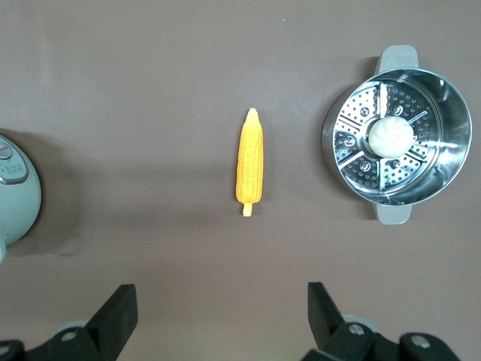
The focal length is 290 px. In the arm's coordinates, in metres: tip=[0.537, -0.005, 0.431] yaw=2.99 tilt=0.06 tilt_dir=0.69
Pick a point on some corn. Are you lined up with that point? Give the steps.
Corn: pixel (252, 164)
Spot straight below the gripper: (242, 179)
Offset right in the picture ≈ 0.018 m
Offset up in the picture ≈ 0.029 m
Picture right, in the arm's axes = (cos(yaw), sin(yaw)) = (cos(2.99), sin(2.99)) = (-0.989, 0.151)
Picture up, in the arm's axes = (-sin(yaw), cos(yaw)) = (-0.151, -0.989)
Move = offset right × picture right + offset up × picture up = 0.018 × (-0.989, 0.151) + 0.029 × (-0.151, -0.989) = (-0.022, -0.026) m
Target = tip + move = (0.537, -0.005) + (-0.022, -0.026) = (0.515, -0.031) m
Length of the move = √((-0.022)² + (-0.026)²) = 0.034 m
Lined up (within 0.02 m)? 0.034 ≥ 0.02, so no
